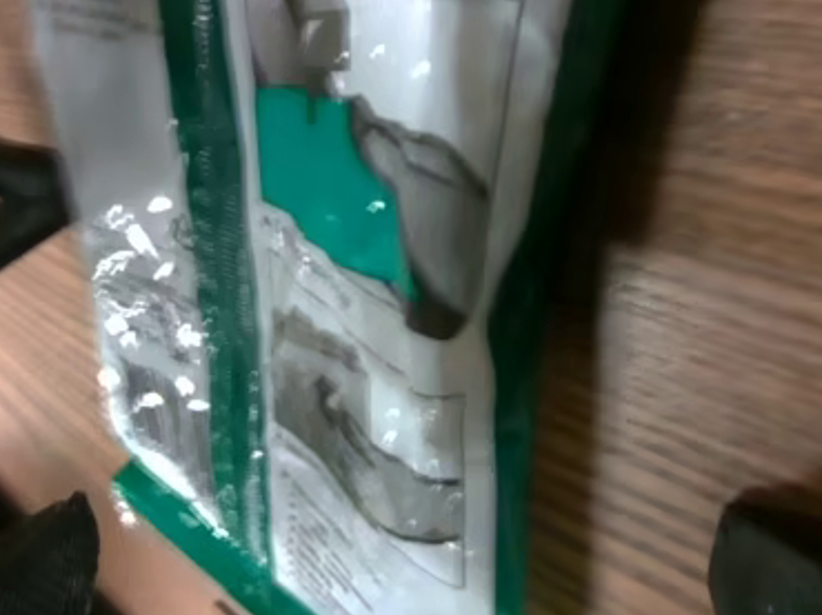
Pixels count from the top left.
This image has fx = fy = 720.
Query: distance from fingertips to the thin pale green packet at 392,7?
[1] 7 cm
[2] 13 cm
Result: [1] 7 cm
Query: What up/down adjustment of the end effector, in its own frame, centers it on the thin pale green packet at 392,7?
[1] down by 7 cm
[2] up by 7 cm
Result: [2] up by 7 cm
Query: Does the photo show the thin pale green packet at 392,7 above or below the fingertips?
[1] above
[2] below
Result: [1] above
